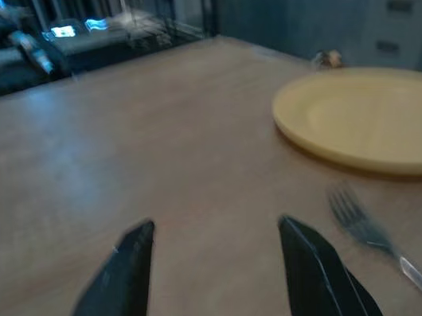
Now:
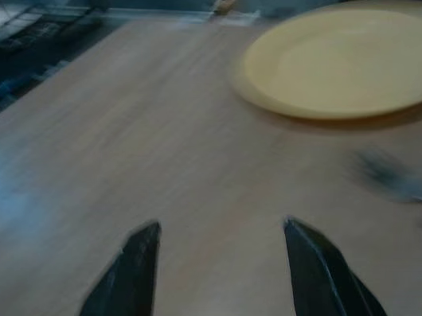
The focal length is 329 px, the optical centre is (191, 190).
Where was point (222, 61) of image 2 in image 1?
[265, 87]
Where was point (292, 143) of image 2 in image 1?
[281, 167]
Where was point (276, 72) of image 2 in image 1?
[302, 106]
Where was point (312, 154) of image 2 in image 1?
[293, 180]
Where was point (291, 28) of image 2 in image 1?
[337, 74]
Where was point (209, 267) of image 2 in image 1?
hidden
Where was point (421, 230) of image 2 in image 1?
hidden
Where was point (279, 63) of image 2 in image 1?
[310, 100]
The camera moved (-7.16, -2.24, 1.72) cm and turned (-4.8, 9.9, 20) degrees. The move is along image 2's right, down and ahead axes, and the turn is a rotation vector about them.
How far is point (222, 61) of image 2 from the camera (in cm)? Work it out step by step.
In image 1: (265, 87)
Lens distortion: small
Without the rotation = (265, 87) rotated by (4.8, -9.9, -20) degrees = (165, 48)
Disparity in x = 165 - 222 = -57 px
Pixels from centre = 165 - 191 = -26 px
Depth = (focal length * move right - pixels from centre * move ahead) / disparity = (329 * (-7.16) - (-26) * 1.72) / (-57) = (-2355.64 - (-44.72)) / (-57) = -2310.92 / (-57) = 40.5 cm
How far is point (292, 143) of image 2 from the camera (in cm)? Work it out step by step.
In image 1: (281, 167)
Lens distortion: small
Without the rotation = (281, 167) rotated by (4.8, -9.9, -20) degrees = (206, 121)
Disparity in x = 206 - 292 = -86 px
Pixels from centre = 206 - 191 = 15 px
Depth = (focal length * move right - pixels from centre * move ahead) / disparity = (329 * (-7.16) - 15 * 1.72) / (-86) = (-2355.64 - 25.8) / (-86) = -2381.44 / (-86) = 27.7 cm
